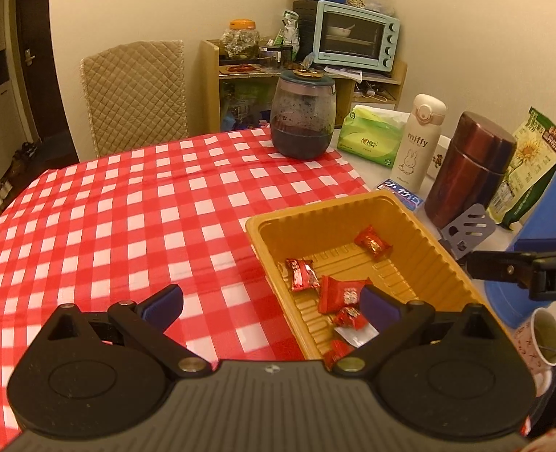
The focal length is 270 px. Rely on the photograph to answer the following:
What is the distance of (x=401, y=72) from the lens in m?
1.07

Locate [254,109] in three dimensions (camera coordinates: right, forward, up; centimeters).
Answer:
(-11.9, 129.2, 59.3)

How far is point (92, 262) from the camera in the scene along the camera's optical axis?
306mm

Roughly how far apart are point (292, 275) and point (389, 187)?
0.25m

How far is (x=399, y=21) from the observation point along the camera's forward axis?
0.91 m

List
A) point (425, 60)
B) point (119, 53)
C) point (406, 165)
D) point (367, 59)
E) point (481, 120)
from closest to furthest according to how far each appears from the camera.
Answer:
point (481, 120) < point (406, 165) < point (119, 53) < point (425, 60) < point (367, 59)

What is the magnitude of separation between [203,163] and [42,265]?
0.34 meters

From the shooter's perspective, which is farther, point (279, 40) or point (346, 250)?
point (279, 40)

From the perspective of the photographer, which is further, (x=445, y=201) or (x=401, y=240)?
(x=445, y=201)

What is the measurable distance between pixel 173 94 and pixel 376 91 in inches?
37.39

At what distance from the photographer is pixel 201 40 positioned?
1.00 meters

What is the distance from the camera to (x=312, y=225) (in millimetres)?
326

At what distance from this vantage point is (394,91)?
1.14 meters

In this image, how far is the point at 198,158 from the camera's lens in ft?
1.66

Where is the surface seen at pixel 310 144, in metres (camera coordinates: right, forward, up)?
(0.061, 0.488, 0.151)

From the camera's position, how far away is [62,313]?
70 mm

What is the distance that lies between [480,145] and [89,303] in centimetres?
57.1

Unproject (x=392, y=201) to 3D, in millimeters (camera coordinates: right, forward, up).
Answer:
(157, 348, 32)

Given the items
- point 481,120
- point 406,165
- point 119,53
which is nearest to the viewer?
point 481,120

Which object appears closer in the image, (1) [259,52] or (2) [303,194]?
(2) [303,194]

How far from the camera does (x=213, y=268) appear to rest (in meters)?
0.32

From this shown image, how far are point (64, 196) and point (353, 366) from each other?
0.55 m

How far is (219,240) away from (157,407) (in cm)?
32.0
